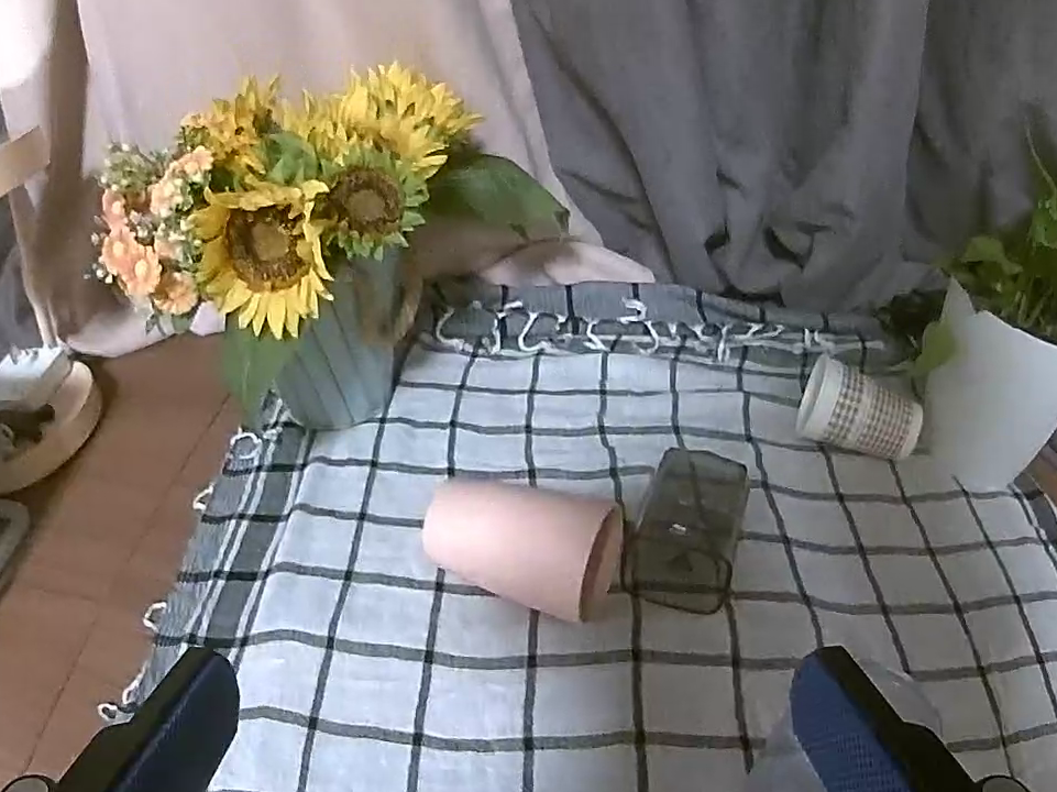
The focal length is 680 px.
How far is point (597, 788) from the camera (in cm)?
31.7
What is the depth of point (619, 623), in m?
0.39
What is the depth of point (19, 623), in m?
0.39
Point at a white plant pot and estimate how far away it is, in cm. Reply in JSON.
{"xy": [1006, 386], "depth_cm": 39.5}
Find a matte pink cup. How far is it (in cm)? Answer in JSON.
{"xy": [542, 550], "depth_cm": 36.0}
